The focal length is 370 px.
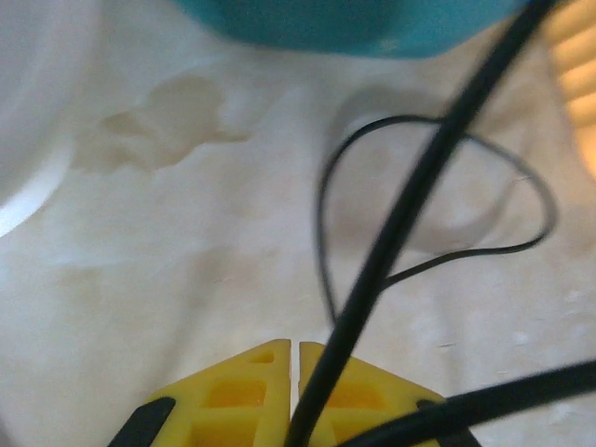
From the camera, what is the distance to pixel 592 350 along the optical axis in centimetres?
19.1

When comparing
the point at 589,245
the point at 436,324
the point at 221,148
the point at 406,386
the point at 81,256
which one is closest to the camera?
the point at 406,386

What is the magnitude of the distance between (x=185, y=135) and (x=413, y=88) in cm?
10.3

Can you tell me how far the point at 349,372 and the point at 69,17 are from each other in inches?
4.85

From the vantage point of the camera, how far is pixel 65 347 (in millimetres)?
100

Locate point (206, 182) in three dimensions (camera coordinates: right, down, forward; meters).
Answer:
(-0.028, -0.014, 0.121)

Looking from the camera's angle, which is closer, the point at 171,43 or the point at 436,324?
the point at 171,43

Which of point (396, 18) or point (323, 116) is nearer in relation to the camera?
point (396, 18)

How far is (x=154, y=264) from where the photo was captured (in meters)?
0.11

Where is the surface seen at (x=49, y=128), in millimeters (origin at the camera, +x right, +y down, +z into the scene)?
(-68, -28, 102)

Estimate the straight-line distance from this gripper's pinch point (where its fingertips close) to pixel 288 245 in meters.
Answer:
0.04

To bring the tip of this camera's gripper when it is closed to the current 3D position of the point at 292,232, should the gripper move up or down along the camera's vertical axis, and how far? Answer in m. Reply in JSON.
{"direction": "up", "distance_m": 0.032}

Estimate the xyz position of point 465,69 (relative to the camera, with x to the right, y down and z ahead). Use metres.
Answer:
(0.084, -0.076, 0.177)

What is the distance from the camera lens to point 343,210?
0.14m

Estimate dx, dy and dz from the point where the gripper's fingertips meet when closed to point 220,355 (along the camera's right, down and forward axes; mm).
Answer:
(-24, 7, 22)

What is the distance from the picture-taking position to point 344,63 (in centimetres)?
14.8

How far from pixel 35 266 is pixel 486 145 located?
0.19 metres

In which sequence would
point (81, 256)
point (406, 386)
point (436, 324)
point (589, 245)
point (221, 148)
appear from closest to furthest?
point (406, 386) < point (81, 256) < point (221, 148) < point (436, 324) < point (589, 245)

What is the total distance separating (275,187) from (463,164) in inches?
3.74

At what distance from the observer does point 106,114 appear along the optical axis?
111 millimetres

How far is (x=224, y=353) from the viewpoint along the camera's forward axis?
0.12m

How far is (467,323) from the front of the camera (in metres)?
0.16

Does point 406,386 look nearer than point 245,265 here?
Yes

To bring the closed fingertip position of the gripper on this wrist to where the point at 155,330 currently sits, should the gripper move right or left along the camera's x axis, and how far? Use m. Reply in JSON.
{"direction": "left", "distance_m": 0.042}

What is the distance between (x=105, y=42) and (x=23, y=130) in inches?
1.46

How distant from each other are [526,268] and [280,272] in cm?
13.0

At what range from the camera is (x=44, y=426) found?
9.6 centimetres
